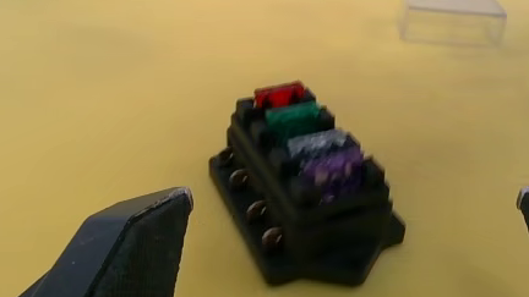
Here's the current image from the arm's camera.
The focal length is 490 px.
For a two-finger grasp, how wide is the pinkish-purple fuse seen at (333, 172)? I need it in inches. 0.6 in
